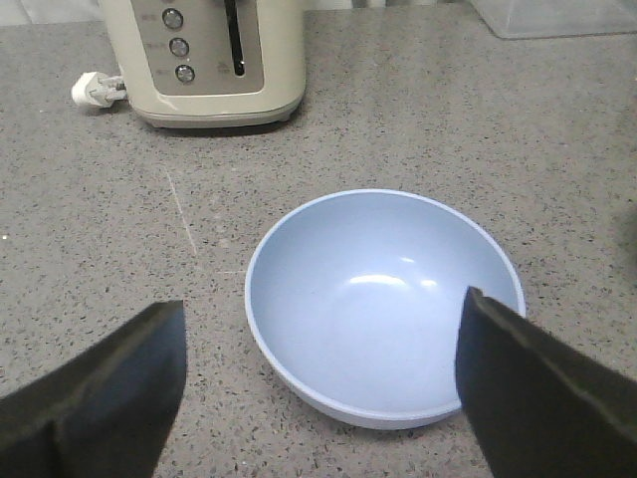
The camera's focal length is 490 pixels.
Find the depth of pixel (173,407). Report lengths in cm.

~9.9 centimetres

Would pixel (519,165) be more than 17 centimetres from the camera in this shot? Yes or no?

Yes

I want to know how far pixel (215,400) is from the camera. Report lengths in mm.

~257 millimetres

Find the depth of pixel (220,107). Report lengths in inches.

~15.4 inches

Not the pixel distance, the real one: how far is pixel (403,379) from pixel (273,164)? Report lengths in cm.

~20.2 centimetres

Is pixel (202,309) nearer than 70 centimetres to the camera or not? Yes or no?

Yes

